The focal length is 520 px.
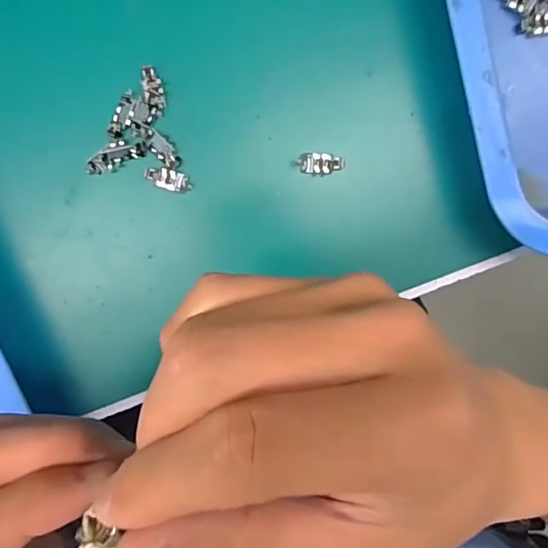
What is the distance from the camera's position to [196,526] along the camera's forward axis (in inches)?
4.71

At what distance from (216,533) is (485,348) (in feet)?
3.489

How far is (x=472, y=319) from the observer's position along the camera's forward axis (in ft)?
3.490

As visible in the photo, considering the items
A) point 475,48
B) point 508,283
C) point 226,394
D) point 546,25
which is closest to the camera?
point 226,394

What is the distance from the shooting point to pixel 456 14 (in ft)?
0.838

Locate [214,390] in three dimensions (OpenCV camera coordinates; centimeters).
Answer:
(-1.3, 2.6, 11.4)

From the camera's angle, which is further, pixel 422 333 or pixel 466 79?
pixel 466 79

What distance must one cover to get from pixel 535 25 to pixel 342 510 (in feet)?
0.920

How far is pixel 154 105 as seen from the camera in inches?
11.14

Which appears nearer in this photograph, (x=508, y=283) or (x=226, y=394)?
(x=226, y=394)

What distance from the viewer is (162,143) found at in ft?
0.946

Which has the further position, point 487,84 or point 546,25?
point 546,25

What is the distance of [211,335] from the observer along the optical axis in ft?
0.379

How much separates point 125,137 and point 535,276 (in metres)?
0.984

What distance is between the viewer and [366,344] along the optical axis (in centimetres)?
12.0

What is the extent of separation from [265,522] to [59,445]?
6.2 centimetres

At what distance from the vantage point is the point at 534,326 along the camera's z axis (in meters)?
1.069

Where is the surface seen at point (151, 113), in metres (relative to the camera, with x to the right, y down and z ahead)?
(-0.068, -0.088, 0.285)

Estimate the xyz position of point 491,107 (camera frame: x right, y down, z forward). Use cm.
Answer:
(11.0, -8.4, 26.1)

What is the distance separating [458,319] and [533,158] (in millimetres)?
811

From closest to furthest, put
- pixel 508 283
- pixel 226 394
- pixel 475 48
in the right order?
1. pixel 226 394
2. pixel 475 48
3. pixel 508 283

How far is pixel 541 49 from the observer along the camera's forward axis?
29.1 cm
